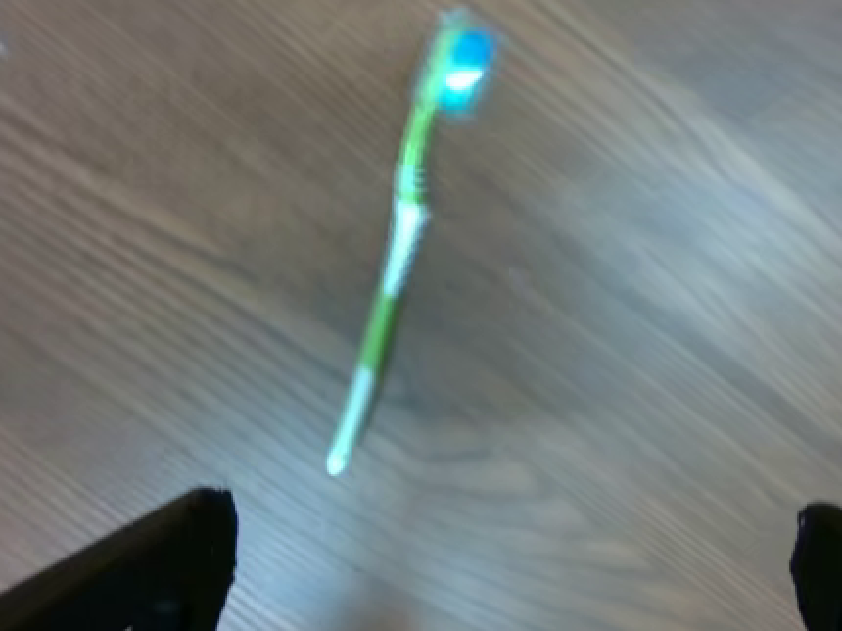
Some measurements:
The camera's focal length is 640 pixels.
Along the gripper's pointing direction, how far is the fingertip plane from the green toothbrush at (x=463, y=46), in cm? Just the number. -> 19.9
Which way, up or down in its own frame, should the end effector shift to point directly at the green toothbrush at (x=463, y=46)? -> up
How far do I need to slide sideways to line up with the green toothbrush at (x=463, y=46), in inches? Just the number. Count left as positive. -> 0.7
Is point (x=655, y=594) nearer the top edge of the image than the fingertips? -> no
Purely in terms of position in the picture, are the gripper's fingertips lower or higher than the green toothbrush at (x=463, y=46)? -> lower
